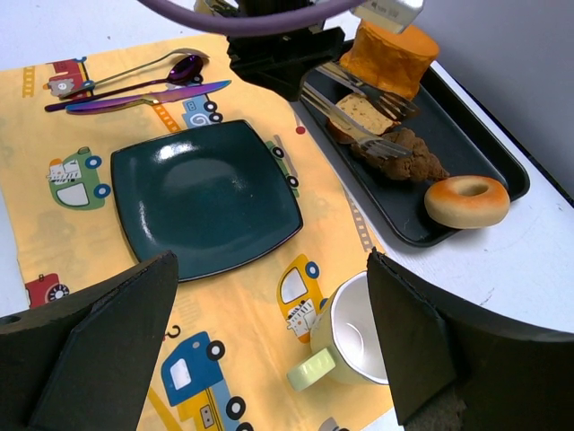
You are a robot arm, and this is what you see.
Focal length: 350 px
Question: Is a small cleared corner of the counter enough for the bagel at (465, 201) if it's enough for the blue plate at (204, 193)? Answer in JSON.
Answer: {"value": "yes"}

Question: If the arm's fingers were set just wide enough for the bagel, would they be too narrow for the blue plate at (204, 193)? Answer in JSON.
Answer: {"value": "yes"}

